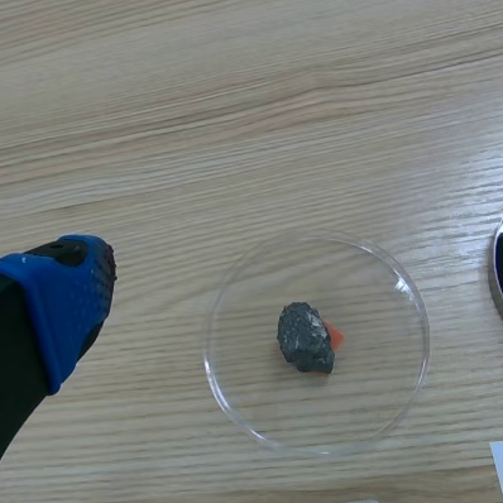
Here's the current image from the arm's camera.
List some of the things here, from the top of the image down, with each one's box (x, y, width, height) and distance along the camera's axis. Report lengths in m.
1. clear petri dish: [205, 231, 225, 224]; 0.213 m
2. dark gray rock: [277, 302, 58, 72]; 0.188 m

